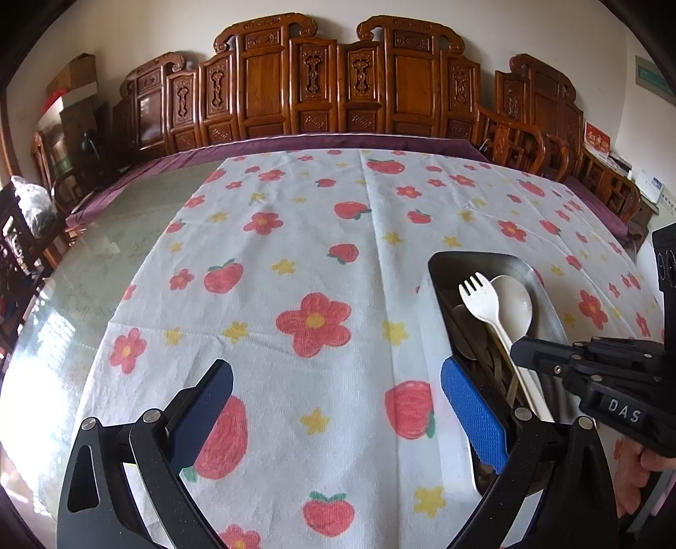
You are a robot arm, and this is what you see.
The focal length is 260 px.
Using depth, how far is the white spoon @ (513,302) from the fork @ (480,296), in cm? 6.0
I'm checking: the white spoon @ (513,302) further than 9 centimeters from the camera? Yes.
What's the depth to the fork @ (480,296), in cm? 17.6
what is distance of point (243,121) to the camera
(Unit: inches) 40.4
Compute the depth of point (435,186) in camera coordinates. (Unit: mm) 431
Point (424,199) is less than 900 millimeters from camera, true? Yes.
